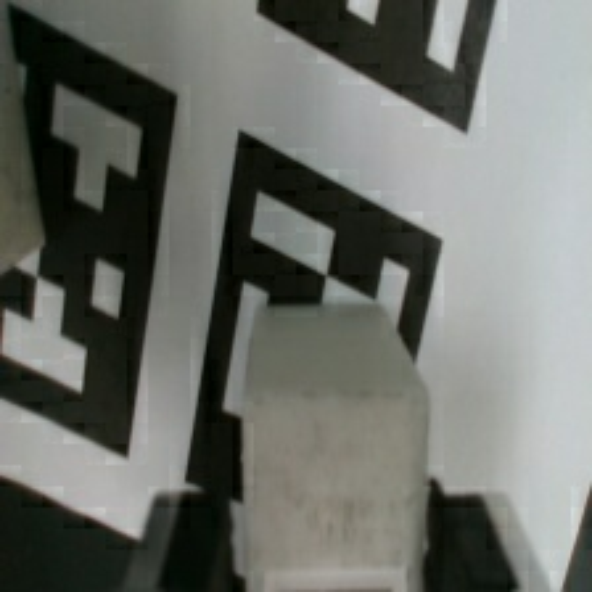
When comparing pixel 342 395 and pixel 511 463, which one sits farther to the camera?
pixel 511 463

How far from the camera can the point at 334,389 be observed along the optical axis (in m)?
0.067

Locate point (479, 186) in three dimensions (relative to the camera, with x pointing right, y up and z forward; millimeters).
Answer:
(40, 13, 93)

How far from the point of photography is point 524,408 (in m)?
0.101

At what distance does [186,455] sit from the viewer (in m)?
0.098

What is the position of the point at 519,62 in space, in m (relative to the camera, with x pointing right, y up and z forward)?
(0.047, 0.028, 0.090)

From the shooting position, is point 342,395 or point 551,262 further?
point 551,262

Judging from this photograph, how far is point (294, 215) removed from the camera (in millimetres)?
92

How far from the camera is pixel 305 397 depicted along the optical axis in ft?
0.218

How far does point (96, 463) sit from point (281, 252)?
0.051m

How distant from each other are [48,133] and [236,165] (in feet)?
0.127

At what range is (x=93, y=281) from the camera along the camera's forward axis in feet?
0.300

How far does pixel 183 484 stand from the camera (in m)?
0.099

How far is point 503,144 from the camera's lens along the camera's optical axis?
3.63 inches

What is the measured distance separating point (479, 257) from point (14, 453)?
10.9 cm

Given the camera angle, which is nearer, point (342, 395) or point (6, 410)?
point (342, 395)

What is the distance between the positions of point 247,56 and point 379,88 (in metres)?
0.028

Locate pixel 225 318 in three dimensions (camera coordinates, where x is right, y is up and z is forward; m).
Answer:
(-0.017, -0.003, 0.094)

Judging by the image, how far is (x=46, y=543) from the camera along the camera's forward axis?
10.0cm

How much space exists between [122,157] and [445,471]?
84 mm
